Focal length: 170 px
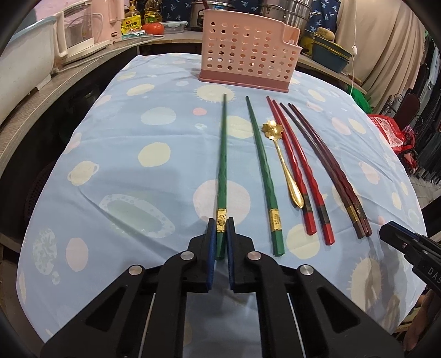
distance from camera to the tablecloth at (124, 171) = 14.9 cm
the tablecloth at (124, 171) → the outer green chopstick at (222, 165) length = 9.8 cm
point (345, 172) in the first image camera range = 18.2 cm
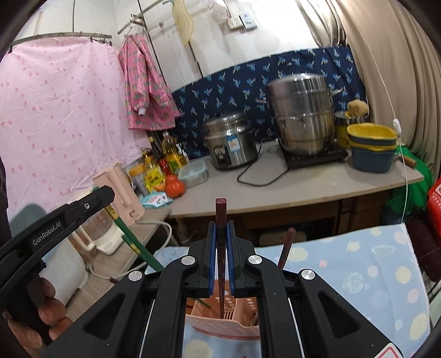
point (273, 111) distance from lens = 62.8 cm
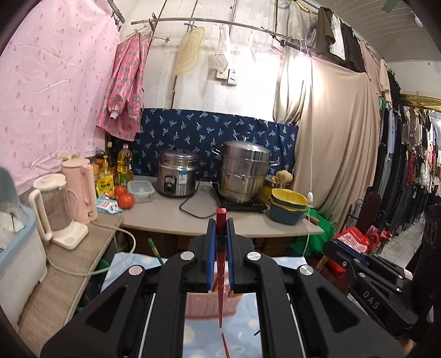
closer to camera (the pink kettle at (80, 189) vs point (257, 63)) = The pink kettle at (80, 189)
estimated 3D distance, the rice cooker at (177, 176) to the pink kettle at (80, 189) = 53.2 cm
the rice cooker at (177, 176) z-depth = 91.4 cm
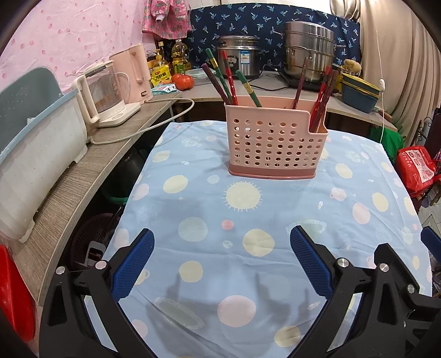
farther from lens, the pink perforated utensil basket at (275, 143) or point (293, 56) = Point (293, 56)
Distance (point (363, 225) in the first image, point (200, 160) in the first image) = 19.4 cm
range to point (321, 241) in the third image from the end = 35.5 cm
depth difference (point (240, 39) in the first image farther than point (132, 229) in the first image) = 9.6 cm
